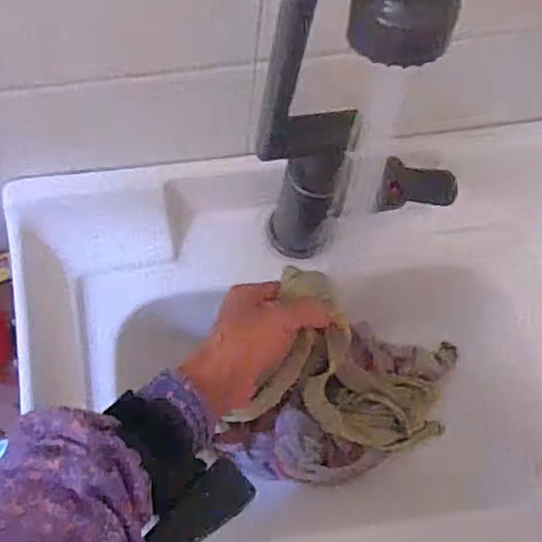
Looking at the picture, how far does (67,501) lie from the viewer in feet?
0.96

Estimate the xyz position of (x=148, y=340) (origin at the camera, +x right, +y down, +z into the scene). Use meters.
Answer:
(-0.111, 0.063, 0.562)

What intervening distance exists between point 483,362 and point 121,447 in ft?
1.30

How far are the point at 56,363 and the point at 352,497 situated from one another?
11.87 inches

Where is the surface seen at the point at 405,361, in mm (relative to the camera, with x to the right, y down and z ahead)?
(127, 88, 615)

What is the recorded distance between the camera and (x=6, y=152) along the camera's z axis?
2.008 feet

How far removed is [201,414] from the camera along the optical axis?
1.219 ft

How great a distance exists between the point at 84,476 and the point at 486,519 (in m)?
0.41

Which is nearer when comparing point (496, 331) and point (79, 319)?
point (79, 319)

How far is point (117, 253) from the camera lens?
0.56m

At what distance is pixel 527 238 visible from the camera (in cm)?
60.3

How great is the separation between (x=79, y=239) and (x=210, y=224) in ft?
0.39

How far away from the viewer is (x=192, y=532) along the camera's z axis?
0.36m

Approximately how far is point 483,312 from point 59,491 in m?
0.44

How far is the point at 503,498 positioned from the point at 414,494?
0.250ft

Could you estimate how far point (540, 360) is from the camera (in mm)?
585

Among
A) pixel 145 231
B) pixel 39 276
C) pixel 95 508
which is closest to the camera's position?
pixel 95 508

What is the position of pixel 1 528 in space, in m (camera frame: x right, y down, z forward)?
(-0.123, 0.117, 0.270)

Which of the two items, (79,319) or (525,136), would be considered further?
(525,136)

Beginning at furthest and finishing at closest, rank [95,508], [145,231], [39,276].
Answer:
[145,231] → [39,276] → [95,508]

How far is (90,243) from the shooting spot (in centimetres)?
55.3

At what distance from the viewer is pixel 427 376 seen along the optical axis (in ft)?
2.02

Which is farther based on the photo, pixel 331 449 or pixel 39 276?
pixel 331 449
